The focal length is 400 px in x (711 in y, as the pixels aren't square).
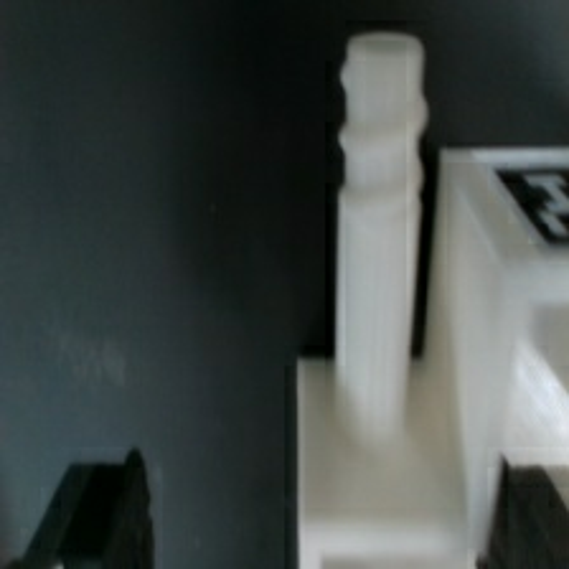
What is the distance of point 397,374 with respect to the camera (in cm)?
8.1

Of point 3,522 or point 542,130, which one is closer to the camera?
point 542,130

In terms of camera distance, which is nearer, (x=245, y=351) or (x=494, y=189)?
(x=494, y=189)

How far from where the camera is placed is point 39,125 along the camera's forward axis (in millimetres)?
85

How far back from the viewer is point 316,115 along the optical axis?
83mm

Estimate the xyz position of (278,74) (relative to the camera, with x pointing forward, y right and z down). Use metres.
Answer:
(0.081, -0.002, -0.023)

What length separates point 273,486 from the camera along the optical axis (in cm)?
11.0

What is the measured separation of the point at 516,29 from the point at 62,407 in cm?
11.6

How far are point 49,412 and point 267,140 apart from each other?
0.232ft

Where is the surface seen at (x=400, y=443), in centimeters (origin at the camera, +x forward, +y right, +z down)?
(8.3, 2.3, 1.9)

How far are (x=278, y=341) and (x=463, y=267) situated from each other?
0.140 ft

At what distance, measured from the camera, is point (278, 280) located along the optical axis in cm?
9.4

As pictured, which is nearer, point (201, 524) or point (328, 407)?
point (328, 407)

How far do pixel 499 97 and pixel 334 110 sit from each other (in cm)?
3.3

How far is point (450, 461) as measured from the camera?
81mm

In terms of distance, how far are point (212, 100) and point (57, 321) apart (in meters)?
0.050

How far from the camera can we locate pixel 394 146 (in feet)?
0.233

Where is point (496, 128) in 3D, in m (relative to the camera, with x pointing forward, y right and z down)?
(0.083, 0.043, -0.018)

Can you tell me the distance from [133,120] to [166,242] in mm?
16

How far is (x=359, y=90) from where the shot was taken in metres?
0.073

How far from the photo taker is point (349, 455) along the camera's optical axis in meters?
0.082
